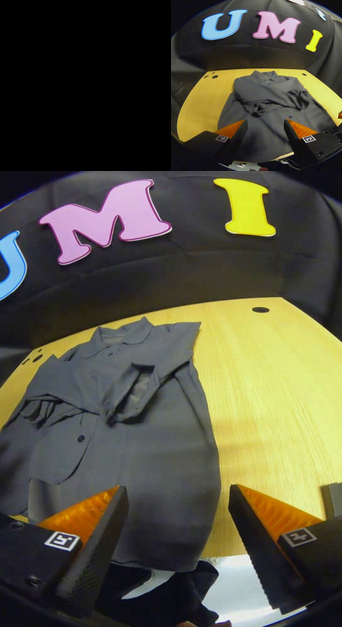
Checking: how far is the marker @ <307, 139> from my camera right now (centimeters)? Return JSON. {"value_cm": 4.9}
distance camera the bunched cuff @ <302, 96>
Report lengths in centimeters. Return JSON. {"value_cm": 26.9}
Compared with the wooden table @ <202, 104>, is the garment @ <266, 111> farther from the camera? Return JSON. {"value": false}
Give the depth of the point at <254, 89> relative to the camera. Report lengths in centimeters. Return JSON. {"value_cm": 35.2}
Please estimate how far the wooden table @ <202, 104> lies from the bunched cuff @ <302, 96>. Report lengths in centimeters. Return JSON. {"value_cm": 47.6}
How far is the point at <294, 77> from where the picture was taken (centimeters)? Return JSON. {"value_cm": 52.8}
